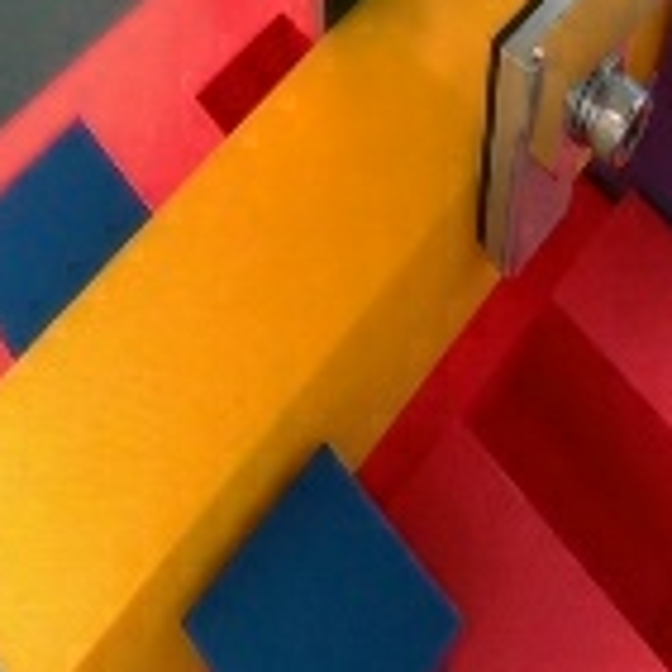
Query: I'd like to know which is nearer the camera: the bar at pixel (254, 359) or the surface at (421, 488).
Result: The bar at pixel (254, 359).
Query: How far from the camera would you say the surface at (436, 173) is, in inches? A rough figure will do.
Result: 5 in.
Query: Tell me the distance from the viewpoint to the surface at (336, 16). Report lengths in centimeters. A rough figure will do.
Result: 14 cm.
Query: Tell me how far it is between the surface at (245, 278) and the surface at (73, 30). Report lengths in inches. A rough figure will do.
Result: 9 in.
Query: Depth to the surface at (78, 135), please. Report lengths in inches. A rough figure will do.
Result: 6 in.
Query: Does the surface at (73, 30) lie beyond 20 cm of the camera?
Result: Yes.
